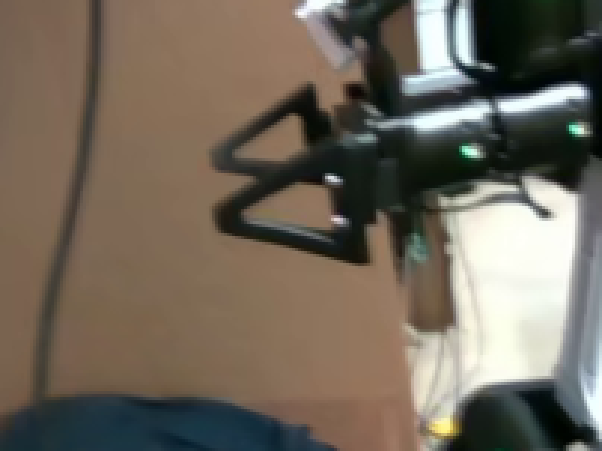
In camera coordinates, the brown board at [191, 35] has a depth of 91 centimetres.
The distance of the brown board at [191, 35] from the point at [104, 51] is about 12 centimetres.
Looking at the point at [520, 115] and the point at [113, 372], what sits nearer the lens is the point at [520, 115].
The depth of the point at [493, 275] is 237 centimetres.
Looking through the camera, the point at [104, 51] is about 94 centimetres away.
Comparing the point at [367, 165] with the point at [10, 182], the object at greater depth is the point at [10, 182].
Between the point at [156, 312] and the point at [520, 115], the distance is 80 centimetres.
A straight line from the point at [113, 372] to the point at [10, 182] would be 34 centimetres long.
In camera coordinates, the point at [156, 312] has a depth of 110 centimetres.
